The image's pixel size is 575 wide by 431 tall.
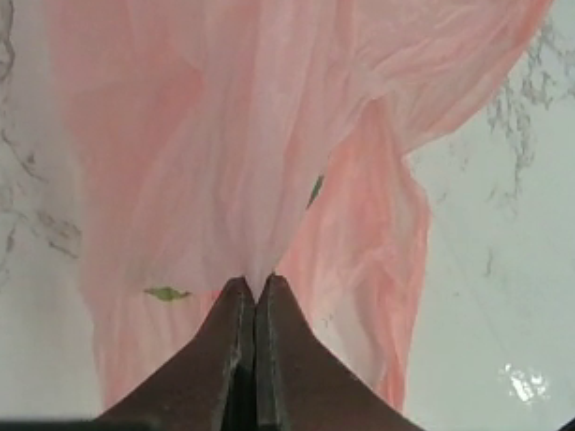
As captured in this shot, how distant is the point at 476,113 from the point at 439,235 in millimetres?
62

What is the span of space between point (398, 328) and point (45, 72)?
0.171 meters

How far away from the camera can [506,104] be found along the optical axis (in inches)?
13.65

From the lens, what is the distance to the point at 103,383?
0.262m

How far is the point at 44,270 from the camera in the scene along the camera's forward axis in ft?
0.858

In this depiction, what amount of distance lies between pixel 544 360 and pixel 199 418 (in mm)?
281

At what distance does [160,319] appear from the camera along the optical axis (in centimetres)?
24.7

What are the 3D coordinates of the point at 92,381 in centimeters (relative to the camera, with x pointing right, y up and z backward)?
(-7.0, -5.9, -26.1)

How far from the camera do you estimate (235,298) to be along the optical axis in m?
0.132

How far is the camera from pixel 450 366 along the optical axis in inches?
12.32

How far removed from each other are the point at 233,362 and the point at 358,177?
0.649 ft

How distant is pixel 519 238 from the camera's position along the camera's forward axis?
0.337 meters

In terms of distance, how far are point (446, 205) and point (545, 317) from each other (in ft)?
0.226

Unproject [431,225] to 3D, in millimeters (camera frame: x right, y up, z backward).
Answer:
(62, -4, -321)

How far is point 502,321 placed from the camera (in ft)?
1.070

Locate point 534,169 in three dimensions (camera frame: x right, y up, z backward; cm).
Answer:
(11.5, 2.2, -34.6)

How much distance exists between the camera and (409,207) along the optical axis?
1.011 feet

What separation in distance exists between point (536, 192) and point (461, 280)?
60 millimetres
